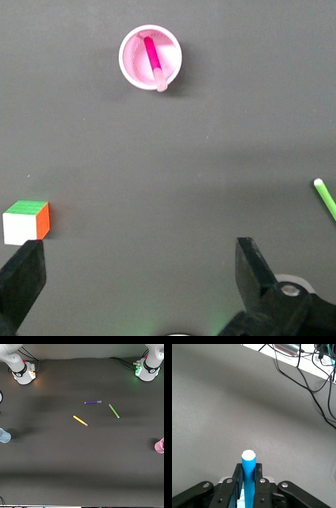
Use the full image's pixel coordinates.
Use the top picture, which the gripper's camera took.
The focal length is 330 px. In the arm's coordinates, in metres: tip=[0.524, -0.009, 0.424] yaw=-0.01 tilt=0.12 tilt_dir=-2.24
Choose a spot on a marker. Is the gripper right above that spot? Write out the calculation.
Marker: pixel (153, 63)
Going straight down, the gripper lands at: (173, 126)
Error right in the picture ≈ -0.026 m
Error up in the picture ≈ 0.109 m
Picture right, in the arm's axes = (cos(yaw), sin(yaw)) = (cos(-0.01), sin(-0.01)) = (1.000, -0.010)
Picture up, in the arm's axes = (-sin(yaw), cos(yaw)) = (0.010, 1.000)
Move = error right · picture right + error up · picture up = -0.026 · (1.000, -0.010) + 0.109 · (0.010, 1.000) = (-0.025, 0.109) m
New position = tip + move = (0.524, -0.009) + (-0.025, 0.109) = (0.499, 0.100) m
Length of the move = √((-0.025)² + 0.109²) = 0.112 m
Lined up (within 0.02 m)? 0.112 ≥ 0.02, so no
